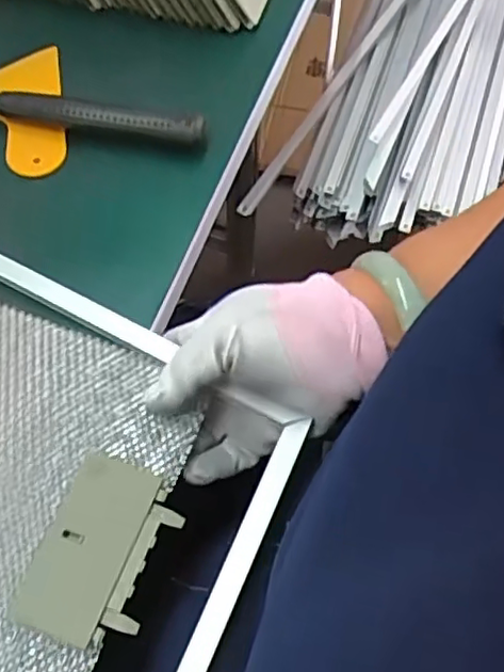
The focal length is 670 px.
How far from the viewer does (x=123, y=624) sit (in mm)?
291

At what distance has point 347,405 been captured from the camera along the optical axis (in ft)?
1.095

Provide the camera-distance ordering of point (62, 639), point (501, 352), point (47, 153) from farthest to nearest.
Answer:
point (47, 153)
point (62, 639)
point (501, 352)

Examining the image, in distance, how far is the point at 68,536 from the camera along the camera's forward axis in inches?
12.16

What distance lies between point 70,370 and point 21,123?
18.6 centimetres

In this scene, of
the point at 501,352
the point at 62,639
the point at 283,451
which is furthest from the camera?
the point at 283,451

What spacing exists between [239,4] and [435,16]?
31.3 cm

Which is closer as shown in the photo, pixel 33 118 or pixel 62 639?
pixel 62 639

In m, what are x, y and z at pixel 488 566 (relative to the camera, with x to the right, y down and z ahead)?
(0.050, 0.049, 0.142)

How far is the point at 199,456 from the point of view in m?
0.359

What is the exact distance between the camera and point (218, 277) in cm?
118.9

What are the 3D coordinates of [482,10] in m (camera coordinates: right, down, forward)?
(0.224, -0.317, 0.697)

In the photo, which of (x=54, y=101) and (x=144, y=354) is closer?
(x=144, y=354)

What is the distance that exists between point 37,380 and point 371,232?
328 mm

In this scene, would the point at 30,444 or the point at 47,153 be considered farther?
the point at 47,153

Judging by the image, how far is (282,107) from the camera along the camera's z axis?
1.453 metres

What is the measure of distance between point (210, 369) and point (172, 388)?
23 mm

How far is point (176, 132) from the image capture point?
1.385 ft

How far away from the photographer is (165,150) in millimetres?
434

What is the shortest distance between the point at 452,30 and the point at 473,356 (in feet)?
1.905

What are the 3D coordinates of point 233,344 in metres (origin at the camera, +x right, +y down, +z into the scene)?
(-0.009, 0.004, 0.315)

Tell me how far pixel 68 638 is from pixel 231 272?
3.068 ft

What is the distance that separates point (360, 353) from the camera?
1.046 feet
